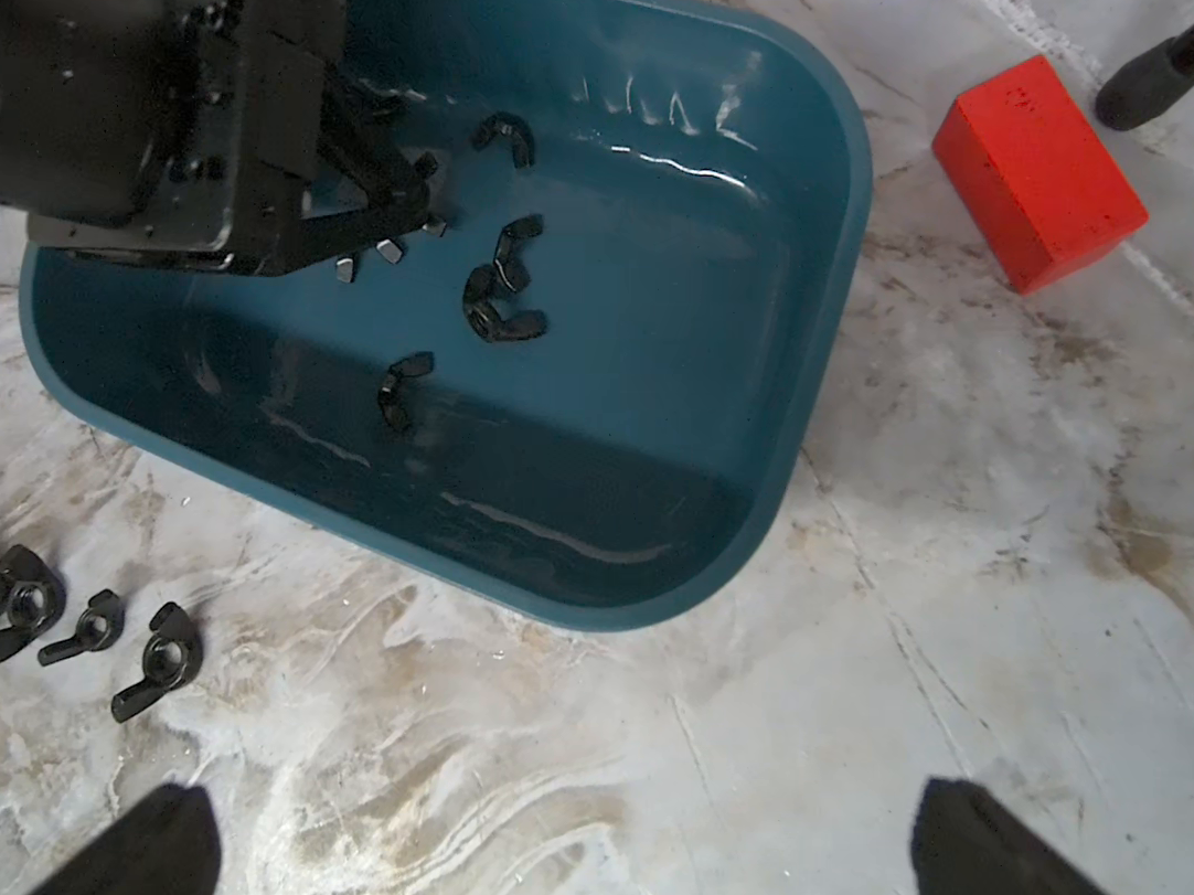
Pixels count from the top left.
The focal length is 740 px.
Q1. What is the distance between the camera and the red block at 1038,176?
A1. 21.9 centimetres

Q2. distance from the red block at 1038,176 to the marble table at 1016,656?
A2. 13.3 centimetres

Q3. How long is the red block at 1038,176 physically?
A3. 6.0 centimetres

